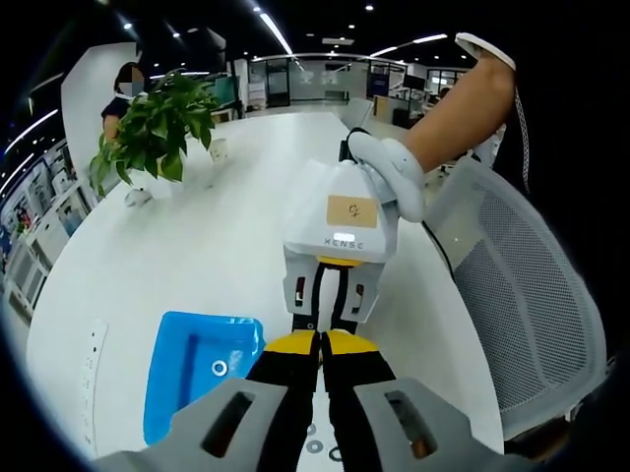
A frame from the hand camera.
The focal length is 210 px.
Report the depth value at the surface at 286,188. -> ~18.5 inches
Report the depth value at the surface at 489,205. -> ~10.1 inches
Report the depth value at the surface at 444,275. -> ~10.9 inches
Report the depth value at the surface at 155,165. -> ~13.3 inches
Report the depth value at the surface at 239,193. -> ~18.3 inches
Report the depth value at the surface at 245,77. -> ~185.7 inches
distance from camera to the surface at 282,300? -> ~10.1 inches
